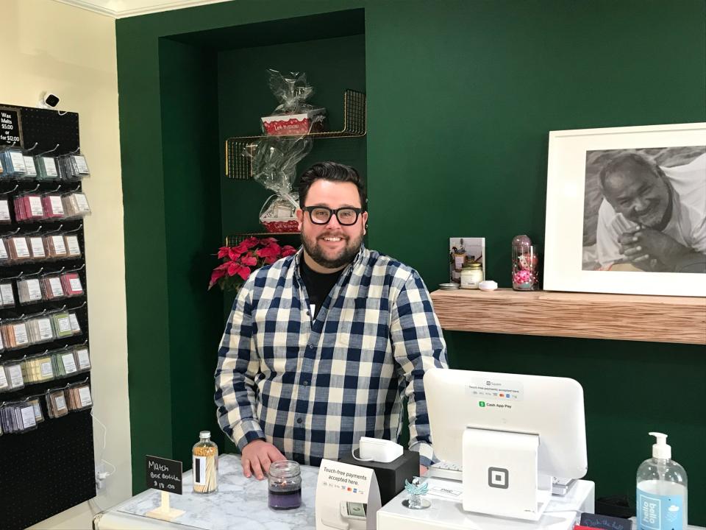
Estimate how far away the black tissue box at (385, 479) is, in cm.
159.2
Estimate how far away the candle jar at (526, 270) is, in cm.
288.7
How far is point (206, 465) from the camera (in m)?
1.846
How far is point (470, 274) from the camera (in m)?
2.988
